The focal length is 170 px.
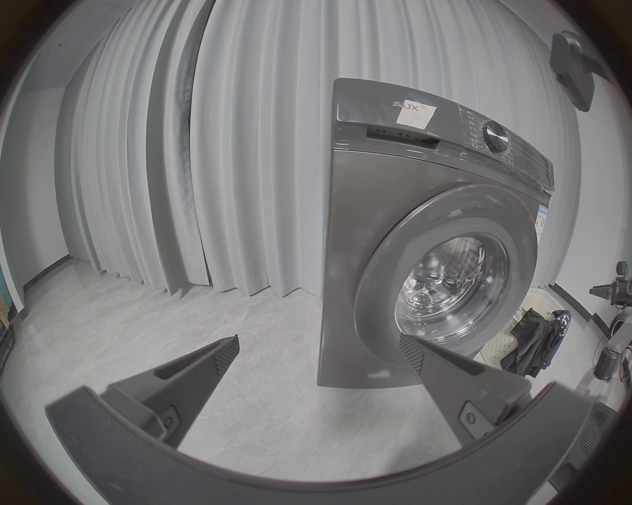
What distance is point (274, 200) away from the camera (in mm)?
772

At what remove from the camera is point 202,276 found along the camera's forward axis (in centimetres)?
96.0

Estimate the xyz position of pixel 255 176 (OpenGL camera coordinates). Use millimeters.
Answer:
(-299, 377, -788)

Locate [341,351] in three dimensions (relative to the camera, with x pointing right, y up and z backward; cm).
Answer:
(6.7, -26.1, -40.9)

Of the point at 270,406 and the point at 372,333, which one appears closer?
the point at 372,333

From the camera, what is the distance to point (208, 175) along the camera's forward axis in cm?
73.0

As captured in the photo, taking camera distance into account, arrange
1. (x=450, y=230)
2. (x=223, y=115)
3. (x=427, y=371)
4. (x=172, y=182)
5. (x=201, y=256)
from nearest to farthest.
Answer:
(x=427, y=371), (x=450, y=230), (x=223, y=115), (x=172, y=182), (x=201, y=256)

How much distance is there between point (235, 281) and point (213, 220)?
39.6cm

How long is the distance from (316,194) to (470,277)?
0.674 m

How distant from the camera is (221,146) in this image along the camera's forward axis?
0.688 metres

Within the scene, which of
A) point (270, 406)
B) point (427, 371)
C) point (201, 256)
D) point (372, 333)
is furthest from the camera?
point (201, 256)

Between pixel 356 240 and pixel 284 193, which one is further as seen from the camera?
pixel 284 193

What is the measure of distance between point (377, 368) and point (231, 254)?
881 mm

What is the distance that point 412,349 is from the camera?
0.267 ft

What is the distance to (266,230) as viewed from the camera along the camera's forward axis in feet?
2.888

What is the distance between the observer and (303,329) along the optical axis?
78.5 cm

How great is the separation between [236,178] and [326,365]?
33.11 inches

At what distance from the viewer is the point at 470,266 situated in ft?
1.223

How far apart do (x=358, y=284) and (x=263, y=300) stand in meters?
0.806

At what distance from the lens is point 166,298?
87.6 cm

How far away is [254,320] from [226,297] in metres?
0.288

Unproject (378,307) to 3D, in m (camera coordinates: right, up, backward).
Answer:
(0.119, -0.105, -0.309)
